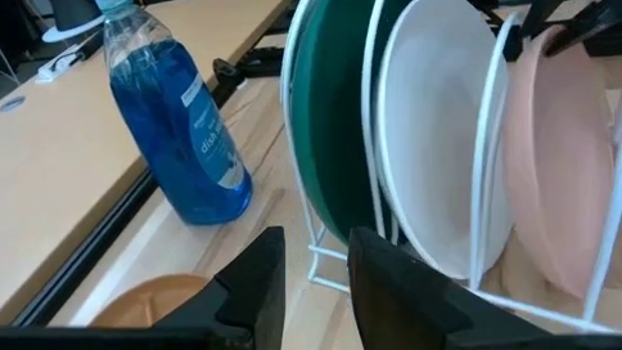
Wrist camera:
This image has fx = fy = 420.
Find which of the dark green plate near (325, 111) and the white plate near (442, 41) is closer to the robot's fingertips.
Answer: Pretty sure it's the dark green plate.
